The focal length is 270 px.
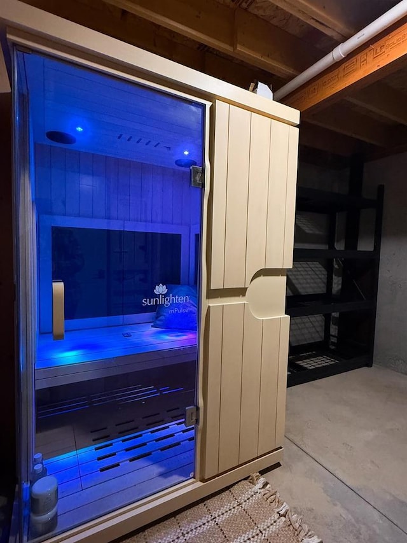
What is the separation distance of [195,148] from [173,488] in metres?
1.55

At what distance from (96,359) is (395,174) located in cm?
311

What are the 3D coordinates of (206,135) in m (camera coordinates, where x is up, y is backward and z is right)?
(0.57, -1.15, 0.01)

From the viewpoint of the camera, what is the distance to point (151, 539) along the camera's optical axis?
1077 millimetres

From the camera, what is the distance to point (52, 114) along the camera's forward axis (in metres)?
1.33

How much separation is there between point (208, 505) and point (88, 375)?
2.71 ft

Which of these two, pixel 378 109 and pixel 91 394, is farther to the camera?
pixel 378 109

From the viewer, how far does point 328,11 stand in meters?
1.31

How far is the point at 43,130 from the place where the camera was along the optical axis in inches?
57.1

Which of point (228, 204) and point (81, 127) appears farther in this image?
point (81, 127)

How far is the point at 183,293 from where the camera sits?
1.65m

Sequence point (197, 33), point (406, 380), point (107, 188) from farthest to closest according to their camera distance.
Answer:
point (406, 380) → point (107, 188) → point (197, 33)

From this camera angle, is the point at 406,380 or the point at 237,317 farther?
the point at 406,380

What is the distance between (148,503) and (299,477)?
2.54 feet

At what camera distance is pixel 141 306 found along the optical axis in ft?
5.69

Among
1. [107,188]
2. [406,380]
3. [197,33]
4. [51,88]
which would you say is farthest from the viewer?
[406,380]

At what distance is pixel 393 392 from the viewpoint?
2.30m

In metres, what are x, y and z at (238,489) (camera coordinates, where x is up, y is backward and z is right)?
(-1.03, -1.30, 0.17)

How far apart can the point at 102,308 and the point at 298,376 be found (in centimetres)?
174

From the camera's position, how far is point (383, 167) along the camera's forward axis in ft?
9.24

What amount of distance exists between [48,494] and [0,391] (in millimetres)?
546

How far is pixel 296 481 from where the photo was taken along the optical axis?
1375mm

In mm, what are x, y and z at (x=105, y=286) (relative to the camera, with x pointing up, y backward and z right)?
(-96, -1737, -617)
